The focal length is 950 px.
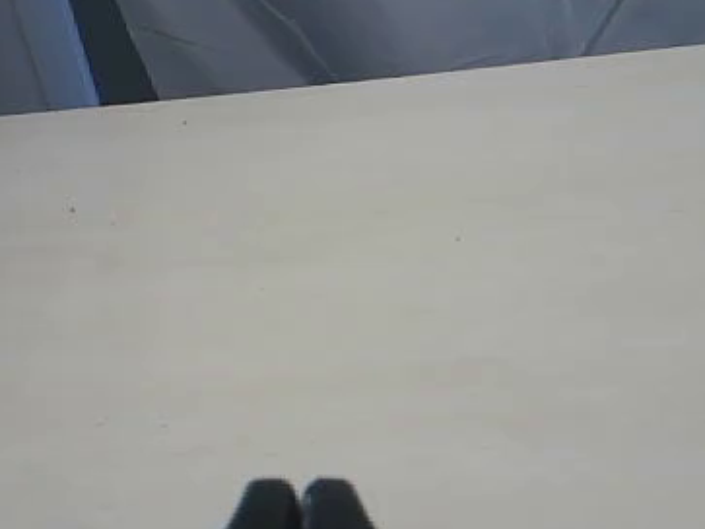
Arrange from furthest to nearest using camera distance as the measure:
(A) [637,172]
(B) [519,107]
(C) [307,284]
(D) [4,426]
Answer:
1. (B) [519,107]
2. (A) [637,172]
3. (C) [307,284]
4. (D) [4,426]

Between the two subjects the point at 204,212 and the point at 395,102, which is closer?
the point at 204,212

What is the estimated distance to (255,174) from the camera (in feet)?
1.860

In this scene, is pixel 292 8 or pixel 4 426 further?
pixel 292 8

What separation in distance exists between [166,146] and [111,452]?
0.280 metres

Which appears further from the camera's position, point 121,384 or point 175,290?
point 175,290

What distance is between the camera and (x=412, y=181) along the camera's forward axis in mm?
537

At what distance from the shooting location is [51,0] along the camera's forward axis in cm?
100.5

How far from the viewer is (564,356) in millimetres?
399

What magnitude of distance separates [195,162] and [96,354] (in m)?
0.188

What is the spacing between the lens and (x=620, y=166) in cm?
52.4

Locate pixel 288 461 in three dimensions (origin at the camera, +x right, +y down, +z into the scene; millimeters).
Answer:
(-25, 76, 364)

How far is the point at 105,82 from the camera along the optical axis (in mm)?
1027

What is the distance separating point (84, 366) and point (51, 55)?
2.315ft

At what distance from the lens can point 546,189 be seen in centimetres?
51.2

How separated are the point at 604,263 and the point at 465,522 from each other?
0.168 metres

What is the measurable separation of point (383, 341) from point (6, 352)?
0.178 m

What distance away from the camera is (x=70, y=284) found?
1.592 feet

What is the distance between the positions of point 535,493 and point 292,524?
0.255 meters

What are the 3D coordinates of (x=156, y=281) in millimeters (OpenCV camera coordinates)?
(-100, 8, 480)

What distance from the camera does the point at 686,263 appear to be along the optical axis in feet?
1.457

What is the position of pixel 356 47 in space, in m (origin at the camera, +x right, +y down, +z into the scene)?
(0.003, -0.190, 0.848)

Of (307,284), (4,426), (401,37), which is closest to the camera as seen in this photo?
(4,426)
